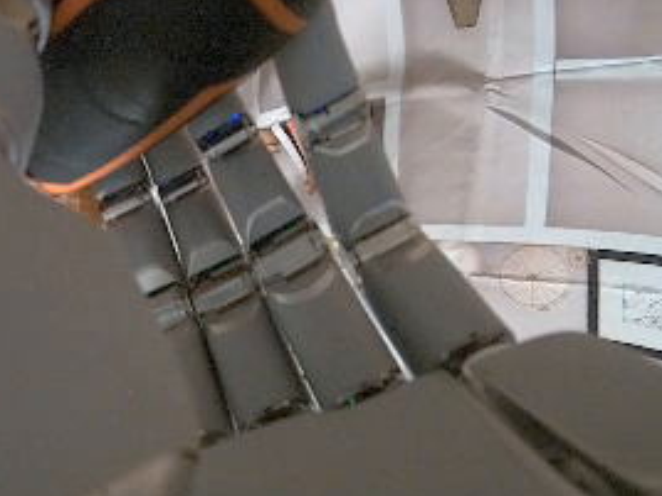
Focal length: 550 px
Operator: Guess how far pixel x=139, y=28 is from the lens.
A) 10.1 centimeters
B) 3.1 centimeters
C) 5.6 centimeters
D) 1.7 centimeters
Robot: A
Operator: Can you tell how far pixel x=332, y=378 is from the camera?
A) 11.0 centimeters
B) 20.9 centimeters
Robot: A
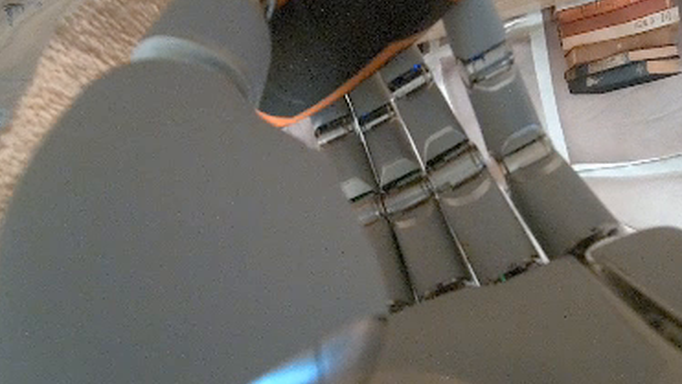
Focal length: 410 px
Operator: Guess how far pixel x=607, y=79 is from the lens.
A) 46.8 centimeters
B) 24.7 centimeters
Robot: A
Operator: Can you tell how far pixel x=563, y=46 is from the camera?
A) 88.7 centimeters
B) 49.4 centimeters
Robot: B
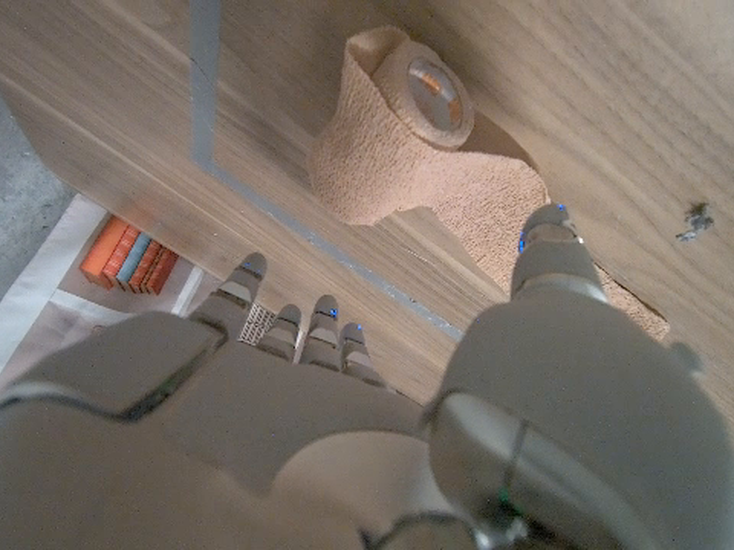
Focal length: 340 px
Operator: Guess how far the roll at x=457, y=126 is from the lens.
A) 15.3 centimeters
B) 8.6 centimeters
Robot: A
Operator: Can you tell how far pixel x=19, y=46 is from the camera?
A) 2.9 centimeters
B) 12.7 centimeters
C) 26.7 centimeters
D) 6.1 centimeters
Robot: C
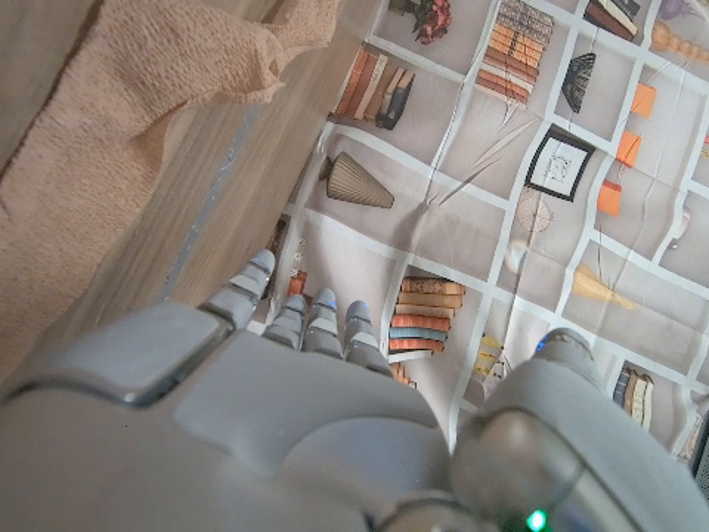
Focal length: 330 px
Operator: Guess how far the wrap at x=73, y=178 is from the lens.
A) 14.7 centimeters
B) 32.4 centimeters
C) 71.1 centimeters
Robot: A
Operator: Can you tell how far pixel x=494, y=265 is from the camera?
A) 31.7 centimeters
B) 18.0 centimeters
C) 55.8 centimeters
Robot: C
